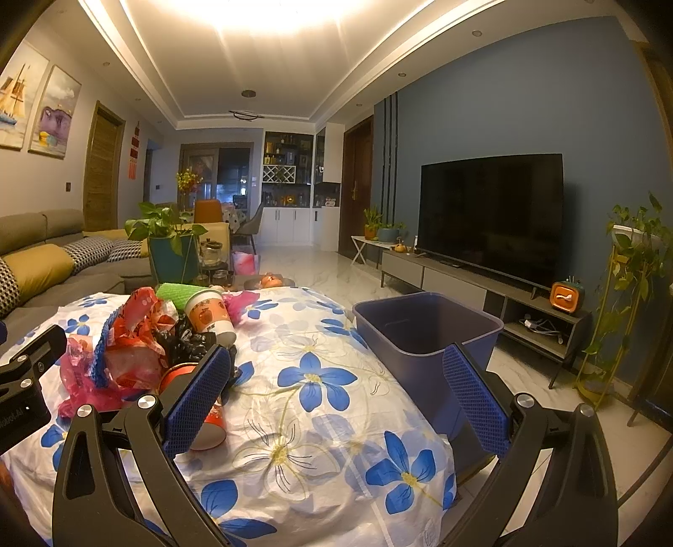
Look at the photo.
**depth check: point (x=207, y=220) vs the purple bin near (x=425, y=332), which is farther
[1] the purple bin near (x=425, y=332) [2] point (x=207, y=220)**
[2] point (x=207, y=220)

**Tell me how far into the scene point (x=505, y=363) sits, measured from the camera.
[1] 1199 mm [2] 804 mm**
[1] 1199 mm

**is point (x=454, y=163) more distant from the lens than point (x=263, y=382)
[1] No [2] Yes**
[2] Yes

